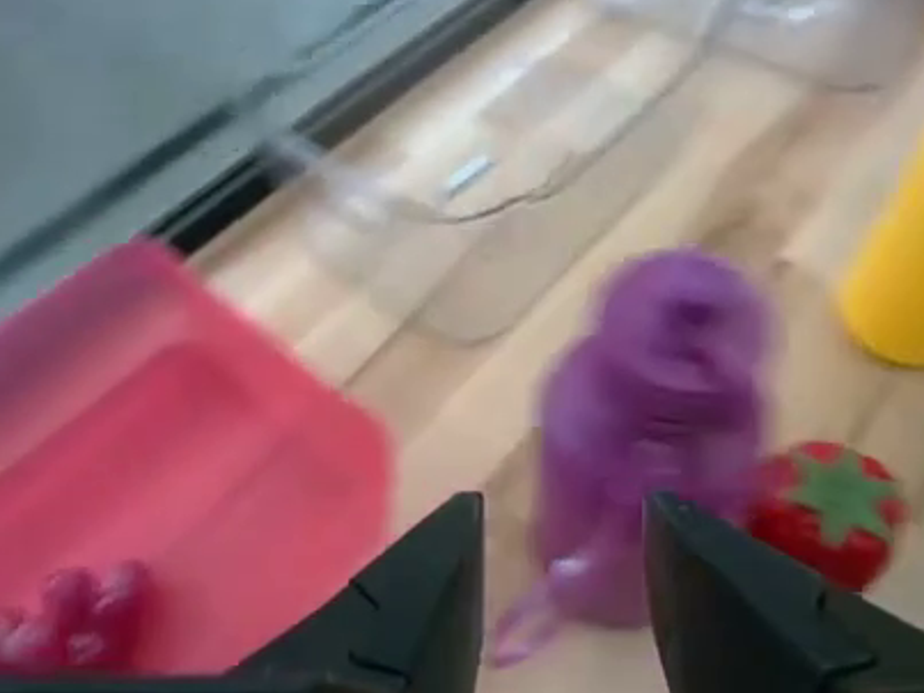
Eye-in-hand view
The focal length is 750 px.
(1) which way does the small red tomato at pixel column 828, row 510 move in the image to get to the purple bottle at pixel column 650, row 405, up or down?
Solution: up
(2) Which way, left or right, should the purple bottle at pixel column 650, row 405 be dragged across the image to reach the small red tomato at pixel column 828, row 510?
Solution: right
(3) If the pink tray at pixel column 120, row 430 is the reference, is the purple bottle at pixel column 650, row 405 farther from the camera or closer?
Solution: closer
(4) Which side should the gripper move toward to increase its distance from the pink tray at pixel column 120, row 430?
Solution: right
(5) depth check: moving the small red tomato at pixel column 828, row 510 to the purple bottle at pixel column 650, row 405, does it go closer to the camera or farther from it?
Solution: closer
